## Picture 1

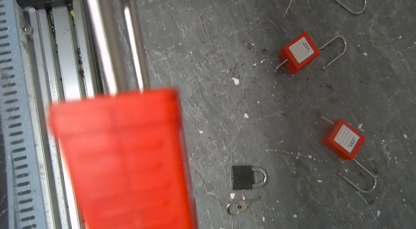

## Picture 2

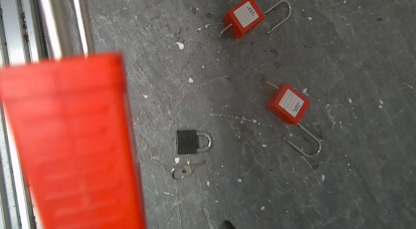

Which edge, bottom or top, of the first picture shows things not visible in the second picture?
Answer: top
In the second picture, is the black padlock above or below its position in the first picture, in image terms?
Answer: above
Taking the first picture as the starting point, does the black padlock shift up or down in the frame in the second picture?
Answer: up
